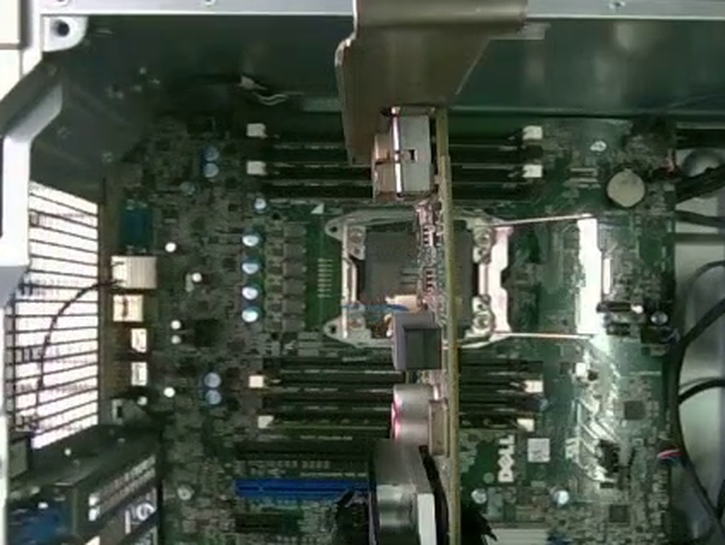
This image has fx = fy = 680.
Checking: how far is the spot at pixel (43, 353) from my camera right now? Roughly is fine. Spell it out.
eleven inches

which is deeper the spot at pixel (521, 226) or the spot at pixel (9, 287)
the spot at pixel (521, 226)

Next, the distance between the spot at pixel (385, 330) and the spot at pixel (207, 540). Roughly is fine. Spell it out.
six inches

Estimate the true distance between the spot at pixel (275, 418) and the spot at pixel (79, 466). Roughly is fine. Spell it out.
four inches

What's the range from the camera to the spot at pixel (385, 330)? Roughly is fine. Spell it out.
fifteen inches

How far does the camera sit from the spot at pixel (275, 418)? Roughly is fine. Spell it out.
fourteen inches

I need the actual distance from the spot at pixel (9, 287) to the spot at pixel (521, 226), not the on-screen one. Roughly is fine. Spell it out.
ten inches

